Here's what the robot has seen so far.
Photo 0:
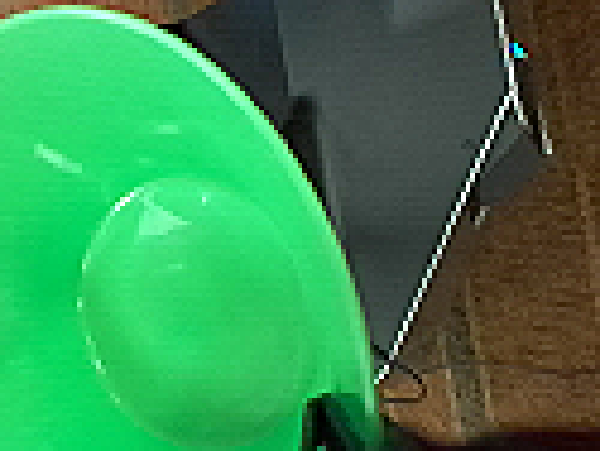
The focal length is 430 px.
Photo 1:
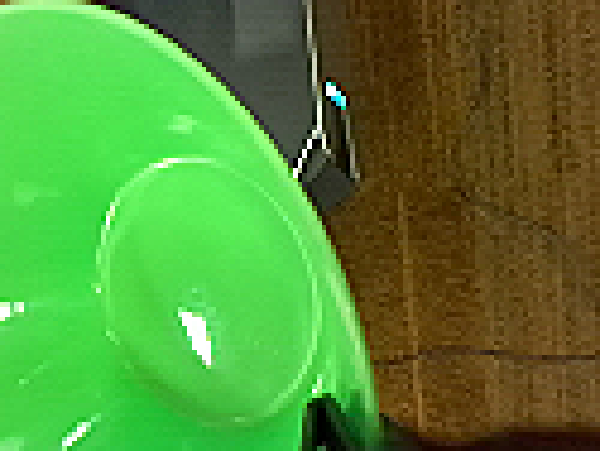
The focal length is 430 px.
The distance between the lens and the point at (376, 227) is 78 cm.
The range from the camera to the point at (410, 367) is 80 cm.
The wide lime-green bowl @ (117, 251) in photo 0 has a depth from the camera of 18 cm.
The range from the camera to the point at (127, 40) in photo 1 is 13 cm.
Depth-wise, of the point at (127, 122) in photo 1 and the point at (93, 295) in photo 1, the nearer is the point at (127, 122) in photo 1.
